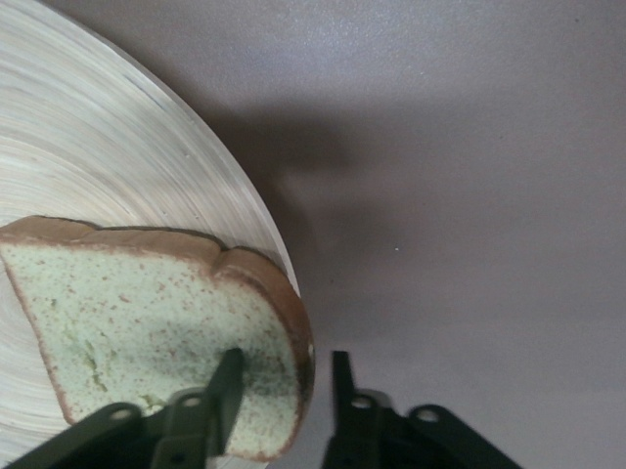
Question: What is the depth value of point (41, 230) (inches)? Roughly is fine.
Answer: 7 inches.

Question: What is the depth value of point (490, 336) (inches)? Roughly is fine.
Answer: 8 inches.

Question: What is the depth value of point (112, 336) (inches)? Roughly is fine.
Answer: 7 inches.

